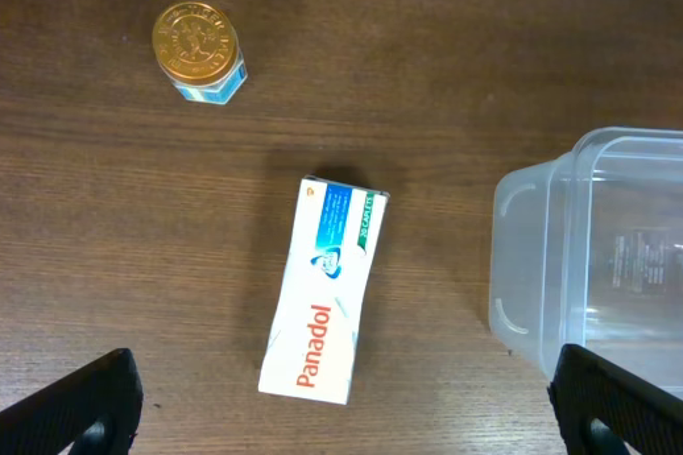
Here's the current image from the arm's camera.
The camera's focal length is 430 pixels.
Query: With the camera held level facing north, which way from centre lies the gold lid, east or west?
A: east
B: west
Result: B
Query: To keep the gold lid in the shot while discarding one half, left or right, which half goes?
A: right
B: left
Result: A
